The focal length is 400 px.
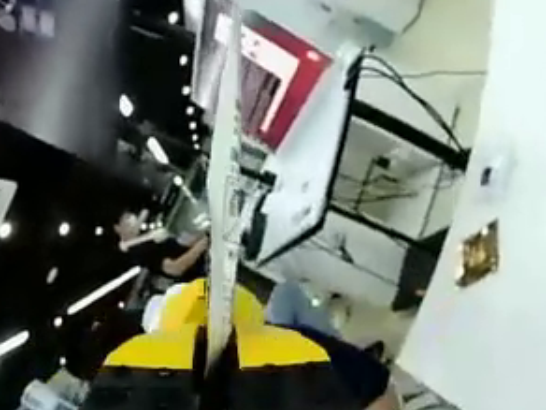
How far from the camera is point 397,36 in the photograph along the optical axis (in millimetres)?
3755

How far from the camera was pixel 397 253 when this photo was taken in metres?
1.79

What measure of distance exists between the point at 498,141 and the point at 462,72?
1878mm

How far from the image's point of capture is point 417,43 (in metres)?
3.05

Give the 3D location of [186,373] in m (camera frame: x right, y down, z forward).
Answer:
(-0.018, 0.039, 0.083)

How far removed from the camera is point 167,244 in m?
2.26

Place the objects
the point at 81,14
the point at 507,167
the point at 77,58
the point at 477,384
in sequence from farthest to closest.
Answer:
the point at 77,58, the point at 81,14, the point at 507,167, the point at 477,384

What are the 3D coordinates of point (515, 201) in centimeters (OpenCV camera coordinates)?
(24.7, 0.5, 34.8)

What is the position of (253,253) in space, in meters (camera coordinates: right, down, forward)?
(-0.035, 0.089, 0.722)

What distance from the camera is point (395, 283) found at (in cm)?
174.5

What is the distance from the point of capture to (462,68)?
2.10 metres

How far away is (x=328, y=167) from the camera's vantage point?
18.50 inches

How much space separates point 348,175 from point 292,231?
6.357 ft

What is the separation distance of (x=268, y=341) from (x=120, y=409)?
0.138 feet

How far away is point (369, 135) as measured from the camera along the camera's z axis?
6.521 feet

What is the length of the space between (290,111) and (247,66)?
0.359 feet

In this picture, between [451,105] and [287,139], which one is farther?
[451,105]

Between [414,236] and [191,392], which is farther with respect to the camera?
[414,236]

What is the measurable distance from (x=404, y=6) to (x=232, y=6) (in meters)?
3.33

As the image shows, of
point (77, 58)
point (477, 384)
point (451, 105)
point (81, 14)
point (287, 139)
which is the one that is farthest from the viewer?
point (451, 105)

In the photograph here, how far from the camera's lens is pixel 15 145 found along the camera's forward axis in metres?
2.66

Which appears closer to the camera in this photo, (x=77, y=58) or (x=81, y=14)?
(x=81, y=14)

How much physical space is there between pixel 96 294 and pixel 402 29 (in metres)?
4.80
